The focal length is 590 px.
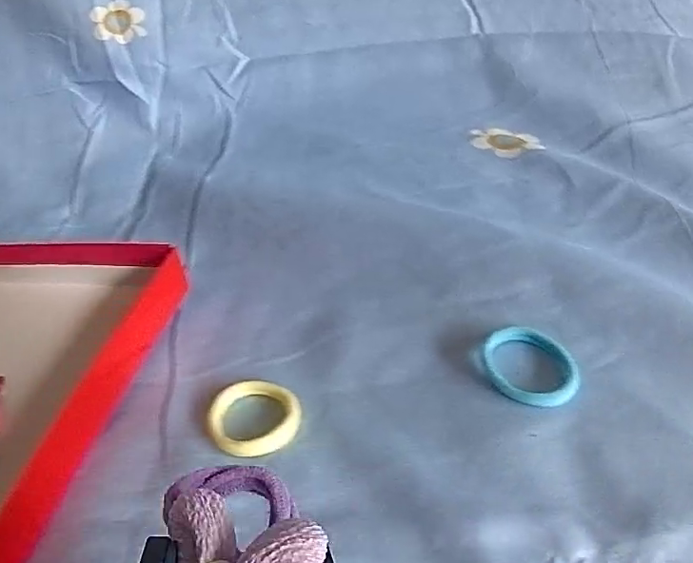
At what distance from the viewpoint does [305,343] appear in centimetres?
26.1

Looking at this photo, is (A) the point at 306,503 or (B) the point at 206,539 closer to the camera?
(B) the point at 206,539

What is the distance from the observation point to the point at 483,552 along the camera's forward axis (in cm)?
16.6

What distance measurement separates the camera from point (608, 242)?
10.61 inches

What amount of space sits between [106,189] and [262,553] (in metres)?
0.399

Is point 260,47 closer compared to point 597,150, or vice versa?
point 597,150

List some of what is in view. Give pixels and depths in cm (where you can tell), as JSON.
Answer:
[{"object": "box", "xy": [68, 408], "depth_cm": 20.3}, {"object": "blue hair ring", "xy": [531, 365]}, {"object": "yellow hair ring", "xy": [255, 417]}]

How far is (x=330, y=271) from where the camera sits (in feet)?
0.971

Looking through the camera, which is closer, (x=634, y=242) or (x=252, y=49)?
(x=634, y=242)

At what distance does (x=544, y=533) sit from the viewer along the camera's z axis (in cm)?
16.8

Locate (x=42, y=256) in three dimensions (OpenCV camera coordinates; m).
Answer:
(-0.175, -0.020, 0.310)

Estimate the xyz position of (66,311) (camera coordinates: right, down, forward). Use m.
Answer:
(-0.153, 0.013, 0.297)

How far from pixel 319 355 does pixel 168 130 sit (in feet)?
0.950

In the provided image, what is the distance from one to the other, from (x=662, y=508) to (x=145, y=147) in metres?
0.437

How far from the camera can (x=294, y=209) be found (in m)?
0.330

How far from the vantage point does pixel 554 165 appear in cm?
33.1

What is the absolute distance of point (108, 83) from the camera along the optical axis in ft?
1.490

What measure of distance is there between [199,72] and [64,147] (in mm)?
136
